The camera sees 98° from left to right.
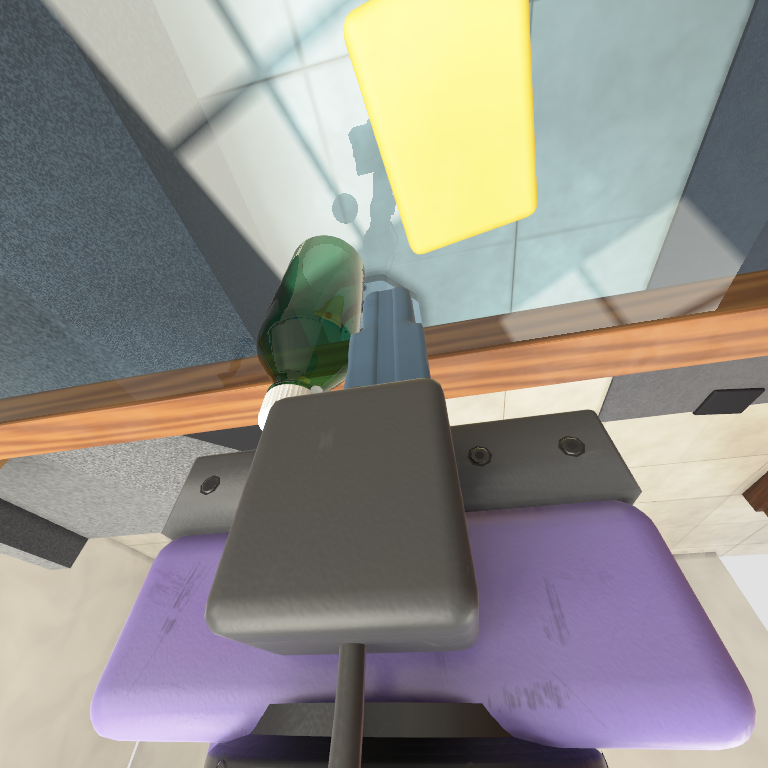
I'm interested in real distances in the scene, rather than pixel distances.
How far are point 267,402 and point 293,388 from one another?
0.048 feet

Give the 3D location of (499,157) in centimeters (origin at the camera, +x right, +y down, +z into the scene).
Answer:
(7.0, -13.7, 20.1)

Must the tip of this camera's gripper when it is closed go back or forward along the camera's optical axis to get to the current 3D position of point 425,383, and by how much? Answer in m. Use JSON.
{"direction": "back", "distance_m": 0.100}

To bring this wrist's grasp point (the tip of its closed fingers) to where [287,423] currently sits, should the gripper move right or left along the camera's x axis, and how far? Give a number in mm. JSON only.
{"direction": "left", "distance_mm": 20}

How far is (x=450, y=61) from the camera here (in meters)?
0.172

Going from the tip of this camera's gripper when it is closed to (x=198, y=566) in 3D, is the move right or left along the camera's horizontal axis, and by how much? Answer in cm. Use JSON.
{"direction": "left", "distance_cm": 3.9}

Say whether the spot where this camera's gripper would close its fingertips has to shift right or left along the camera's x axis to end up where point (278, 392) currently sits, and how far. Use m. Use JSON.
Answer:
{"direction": "left", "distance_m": 0.058}

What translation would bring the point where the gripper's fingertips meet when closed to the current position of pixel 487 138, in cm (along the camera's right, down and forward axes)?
(5.7, -11.2, 3.9)

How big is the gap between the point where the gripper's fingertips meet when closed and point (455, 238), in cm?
11.7

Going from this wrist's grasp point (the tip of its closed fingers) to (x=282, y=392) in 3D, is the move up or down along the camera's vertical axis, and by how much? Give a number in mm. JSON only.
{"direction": "down", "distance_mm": 36}

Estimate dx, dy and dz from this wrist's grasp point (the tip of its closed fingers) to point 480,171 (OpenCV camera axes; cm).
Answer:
(5.6, -10.0, 5.1)

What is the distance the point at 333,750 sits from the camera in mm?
34

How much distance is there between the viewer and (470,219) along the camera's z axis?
0.741 feet

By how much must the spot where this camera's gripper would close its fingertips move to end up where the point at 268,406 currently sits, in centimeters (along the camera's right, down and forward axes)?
(-6.2, 4.3, 1.3)

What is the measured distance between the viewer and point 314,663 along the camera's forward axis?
0.161ft

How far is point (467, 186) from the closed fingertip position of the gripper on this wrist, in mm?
121

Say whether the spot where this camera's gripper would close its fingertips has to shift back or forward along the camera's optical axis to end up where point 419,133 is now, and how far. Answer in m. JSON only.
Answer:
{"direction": "forward", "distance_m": 0.038}

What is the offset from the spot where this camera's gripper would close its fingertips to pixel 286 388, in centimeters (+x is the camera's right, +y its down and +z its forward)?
(-5.5, 3.4, 2.0)
